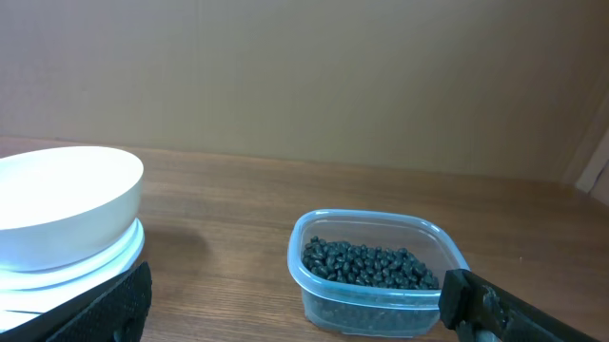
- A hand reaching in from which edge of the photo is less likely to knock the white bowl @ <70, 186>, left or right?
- right
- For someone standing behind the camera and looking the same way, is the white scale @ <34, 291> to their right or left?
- left
